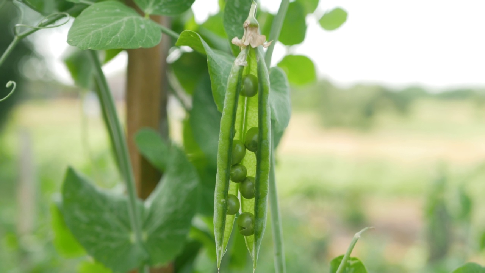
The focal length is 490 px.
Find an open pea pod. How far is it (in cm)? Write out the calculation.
Position in the image: (258, 158)
Endpoints: (255, 267), (261, 54)
Span in the image = √((261 - 255)² + (267 - 54)²) = 213 px
Actual span ≈ 7.1 cm
Distance = focal length × actual span / span in the image = 490 × 7.1 / 213 = 16.3 cm
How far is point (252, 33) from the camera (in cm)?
15.6
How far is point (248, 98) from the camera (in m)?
0.171
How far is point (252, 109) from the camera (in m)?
0.172
